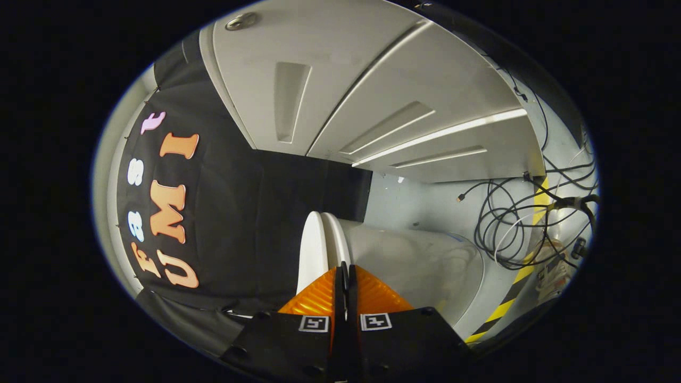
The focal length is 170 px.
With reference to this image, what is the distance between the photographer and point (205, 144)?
702mm

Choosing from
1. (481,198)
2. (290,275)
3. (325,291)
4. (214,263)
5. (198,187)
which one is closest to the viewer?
(325,291)

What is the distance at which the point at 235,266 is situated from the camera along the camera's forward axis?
0.923 metres

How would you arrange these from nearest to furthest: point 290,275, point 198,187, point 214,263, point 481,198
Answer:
point 481,198 → point 198,187 → point 214,263 → point 290,275

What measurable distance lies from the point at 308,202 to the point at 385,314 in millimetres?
1007

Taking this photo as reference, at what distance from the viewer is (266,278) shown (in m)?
1.046

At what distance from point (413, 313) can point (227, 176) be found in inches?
40.60

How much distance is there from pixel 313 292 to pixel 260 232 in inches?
39.41

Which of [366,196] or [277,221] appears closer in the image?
[277,221]

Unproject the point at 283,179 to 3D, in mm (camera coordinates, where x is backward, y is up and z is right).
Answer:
(-949, 126, -349)

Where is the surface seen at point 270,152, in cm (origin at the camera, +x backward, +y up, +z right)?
(-88.1, 29.7, -41.5)

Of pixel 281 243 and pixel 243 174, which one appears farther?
pixel 281 243

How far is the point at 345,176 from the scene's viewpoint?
1.106 m

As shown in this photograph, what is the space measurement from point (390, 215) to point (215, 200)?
954 mm

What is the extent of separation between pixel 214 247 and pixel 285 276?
0.563 meters

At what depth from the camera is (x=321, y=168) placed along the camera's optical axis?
3.371ft

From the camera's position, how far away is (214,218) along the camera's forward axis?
2.670 feet

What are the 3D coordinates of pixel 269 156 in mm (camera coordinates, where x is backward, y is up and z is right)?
(-885, 273, -421)

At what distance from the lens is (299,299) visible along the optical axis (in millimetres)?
88

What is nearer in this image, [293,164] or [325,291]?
[325,291]

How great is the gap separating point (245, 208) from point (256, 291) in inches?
30.08

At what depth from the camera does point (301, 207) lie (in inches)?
40.66

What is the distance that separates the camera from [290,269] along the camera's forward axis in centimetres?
111.1
